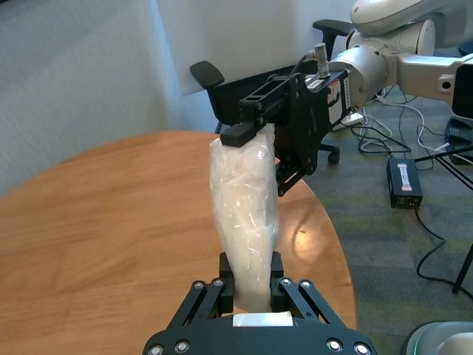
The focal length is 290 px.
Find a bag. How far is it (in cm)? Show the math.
Location: (242, 199)
Endpoints: (215, 220), (278, 217)
Span in the image = √((278 - 215)² + (220 - 217)²) = 63 px
Real span ≈ 3.9 cm
Distance = focal length · real span / span in the image = 290 · 3.9 / 63 = 18.0 cm
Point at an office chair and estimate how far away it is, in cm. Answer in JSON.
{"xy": [211, 77], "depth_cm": 106.5}
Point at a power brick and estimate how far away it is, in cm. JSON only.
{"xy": [404, 181], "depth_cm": 122.8}
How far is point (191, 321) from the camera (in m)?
0.119
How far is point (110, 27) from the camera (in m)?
0.837
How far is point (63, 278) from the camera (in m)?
0.361
